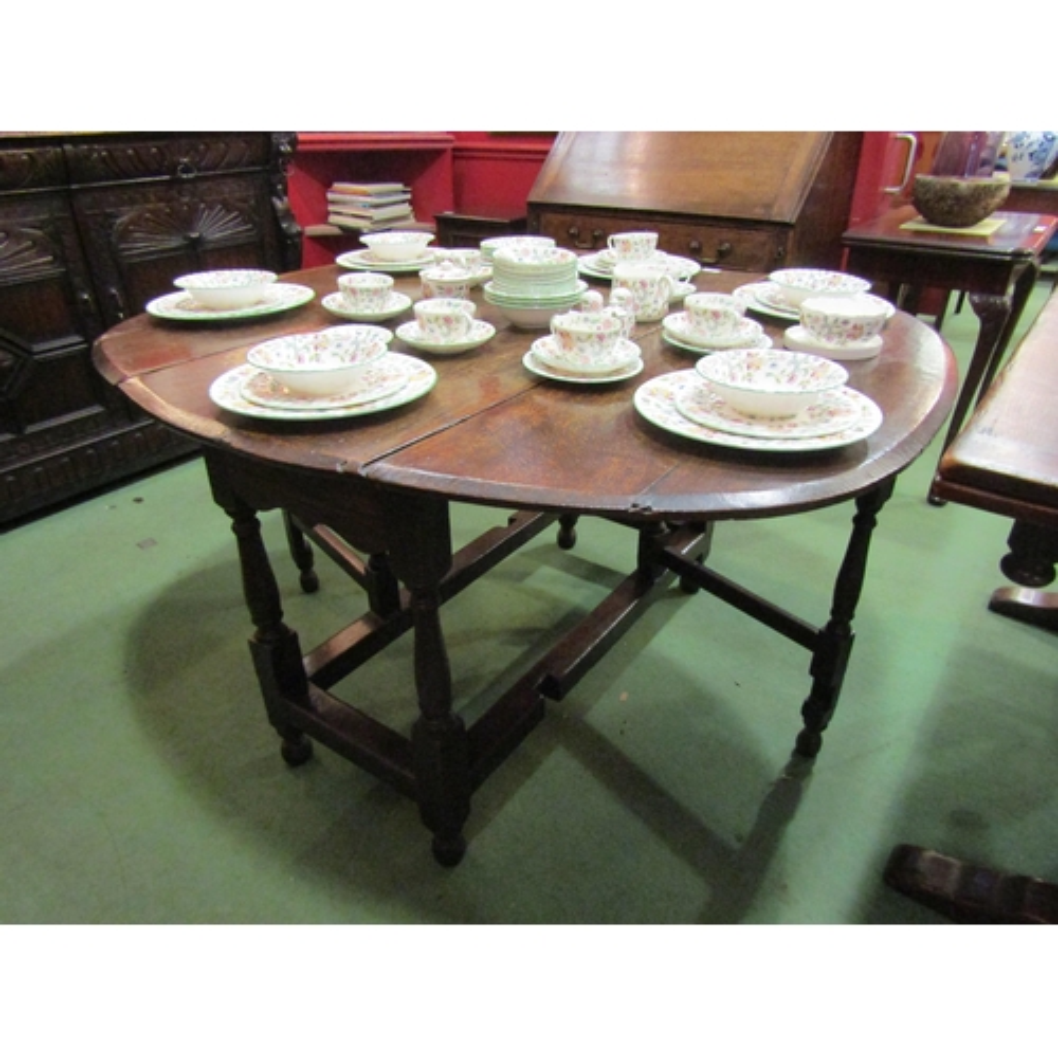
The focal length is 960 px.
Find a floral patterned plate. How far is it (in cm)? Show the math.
Pixel: (676, 422)
Opposite edges: (633, 403), (872, 432)
Span in the image = √((872 - 633)² + (432 - 403)²) = 241 px
Real span ≈ 27.7 cm
Depth = focal length × real span / span in the image = 960 × 27.7 / 241 = 110.3 cm
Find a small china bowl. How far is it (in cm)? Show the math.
Pixel: (771, 379)
Opposite edges: (699, 373), (845, 381)
Span in the image = √((845 - 699)² + (381 - 373)²) = 146 px
Real span ≈ 16.5 cm
Depth = focal length × real span / span in the image = 960 × 16.5 / 146 = 108.5 cm
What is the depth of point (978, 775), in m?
1.539
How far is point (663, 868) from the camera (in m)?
1.385
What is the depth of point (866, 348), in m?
1.293
